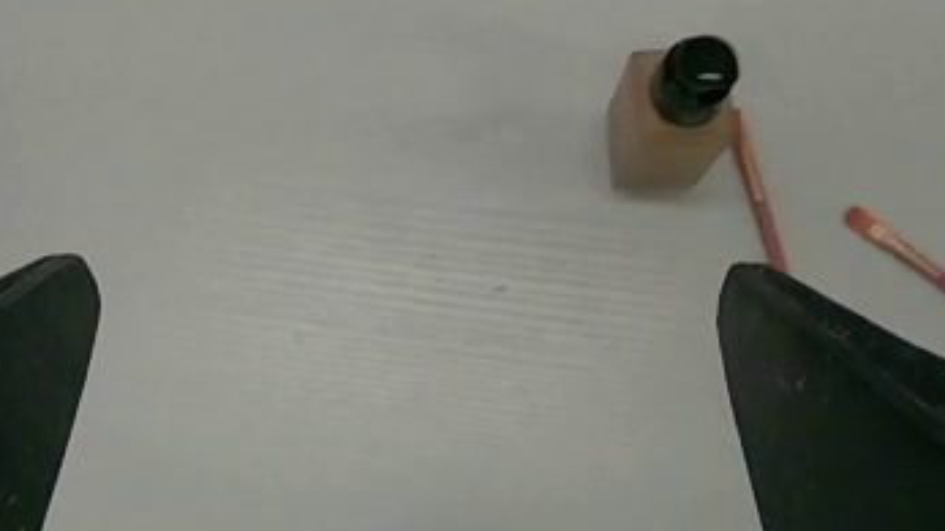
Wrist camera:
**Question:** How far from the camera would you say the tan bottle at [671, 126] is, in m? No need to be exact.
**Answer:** 0.33 m

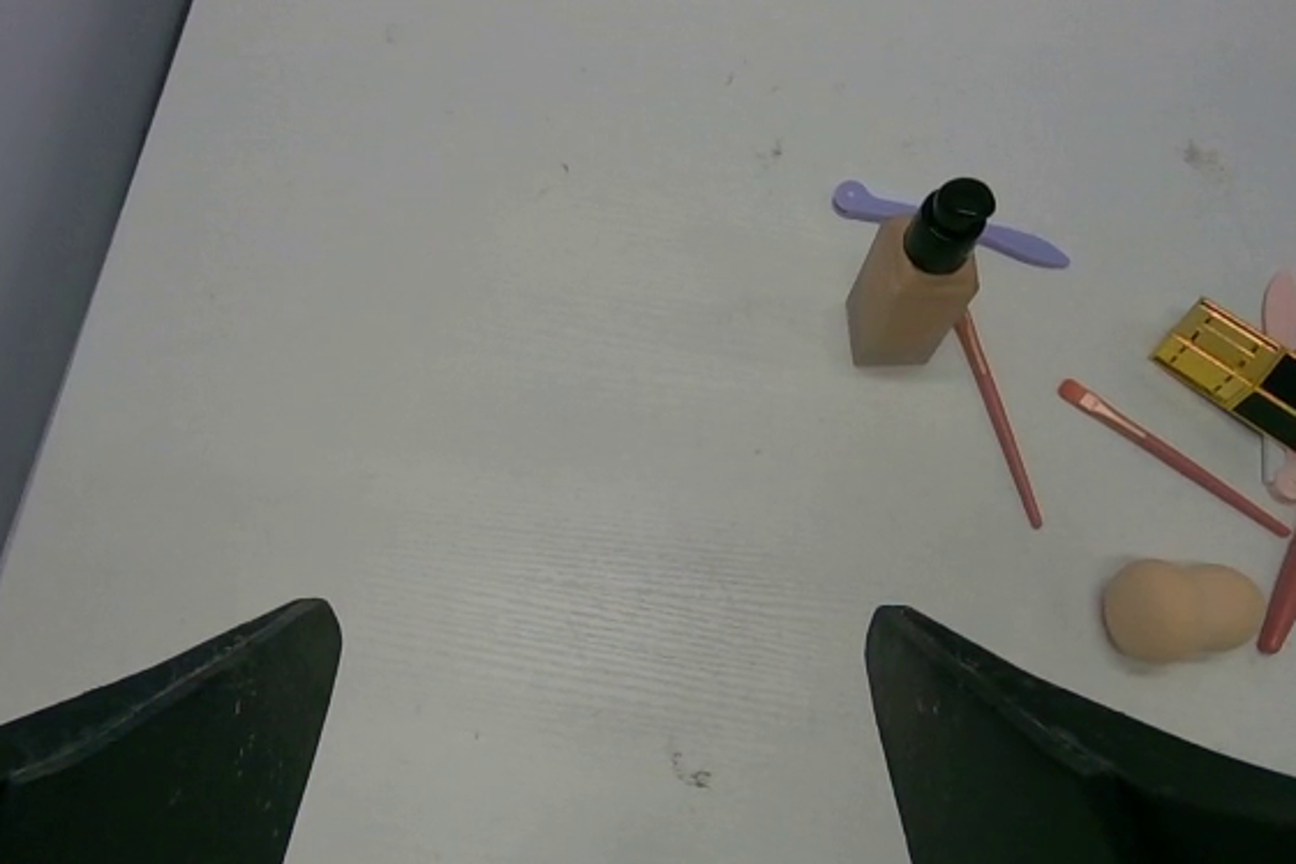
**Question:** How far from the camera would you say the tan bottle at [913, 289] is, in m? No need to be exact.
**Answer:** 0.31 m

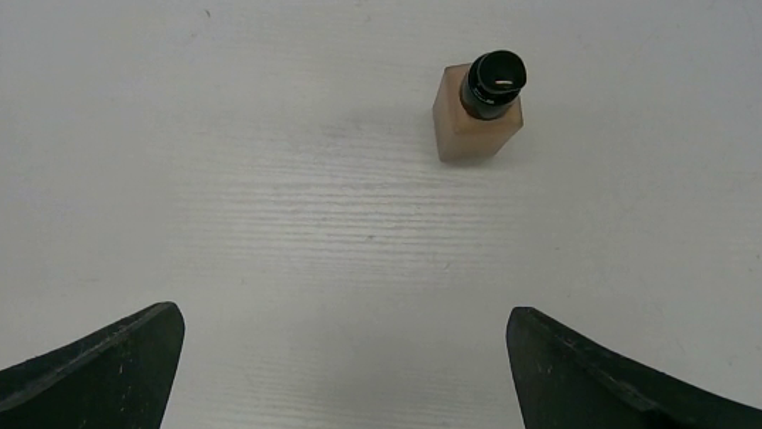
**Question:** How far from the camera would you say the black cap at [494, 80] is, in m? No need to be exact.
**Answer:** 0.21 m

